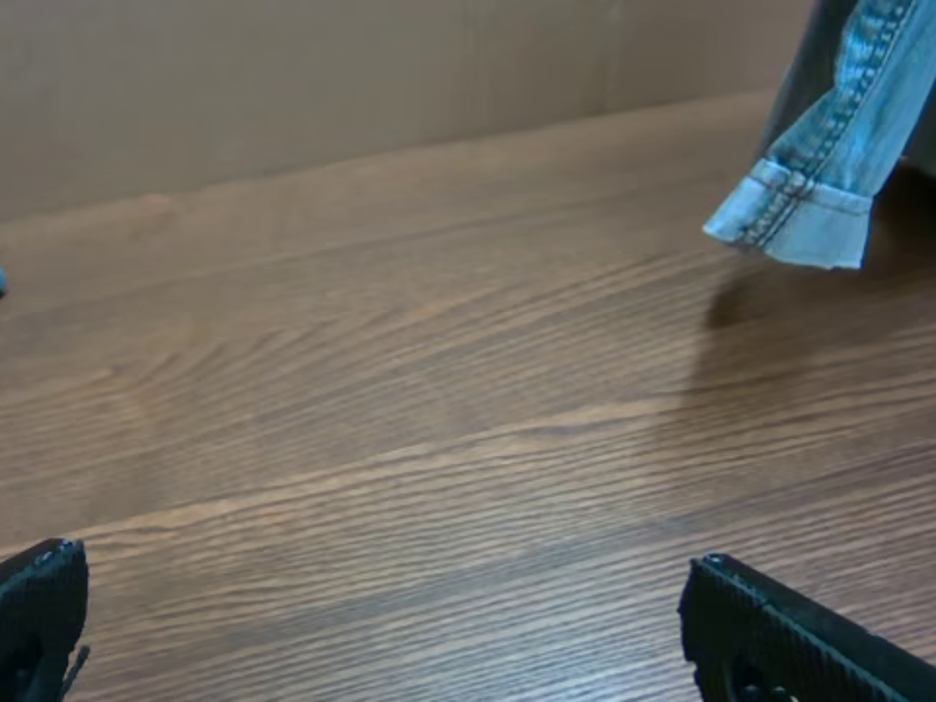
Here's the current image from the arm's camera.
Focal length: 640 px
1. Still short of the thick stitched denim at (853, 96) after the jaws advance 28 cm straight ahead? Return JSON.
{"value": false}
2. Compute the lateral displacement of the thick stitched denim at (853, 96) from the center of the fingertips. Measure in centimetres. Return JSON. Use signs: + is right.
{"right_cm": 20.0}
